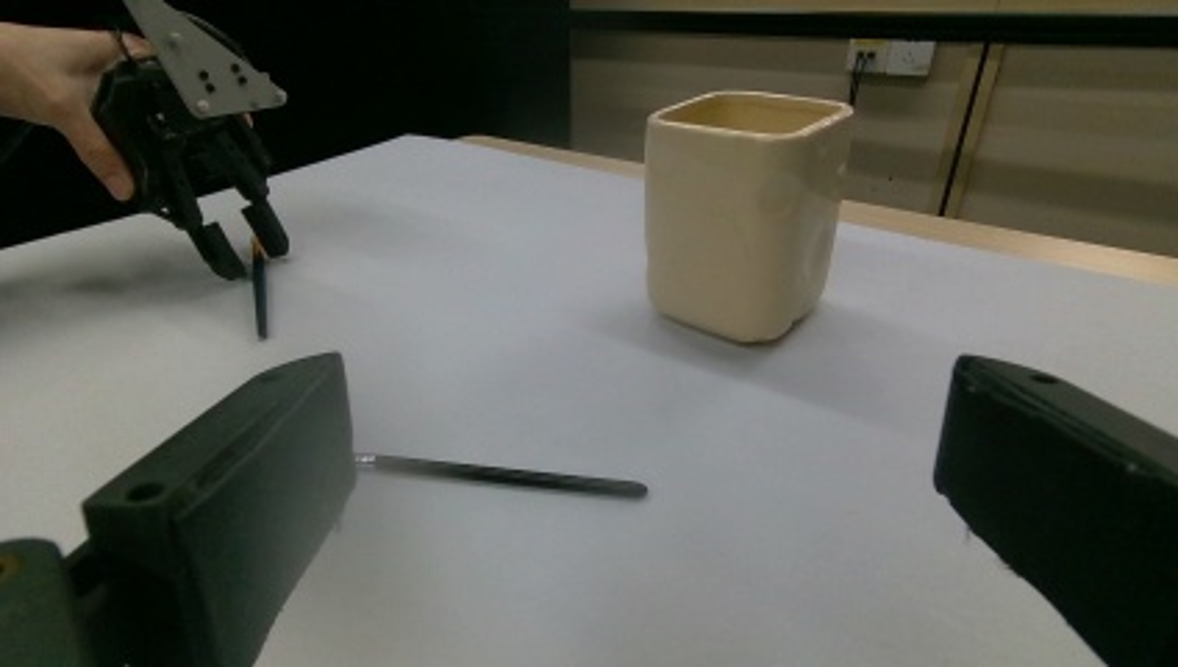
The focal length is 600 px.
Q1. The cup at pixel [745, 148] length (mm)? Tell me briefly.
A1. A ruler laid along the cup at pixel [745, 148] would read about 136 millimeters.

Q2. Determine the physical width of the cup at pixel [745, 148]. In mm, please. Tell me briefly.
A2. The real width of the cup at pixel [745, 148] is roughly 94 millimeters.

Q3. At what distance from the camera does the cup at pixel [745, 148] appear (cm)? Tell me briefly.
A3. In camera coordinates, the cup at pixel [745, 148] has a depth of 25.8 centimeters.

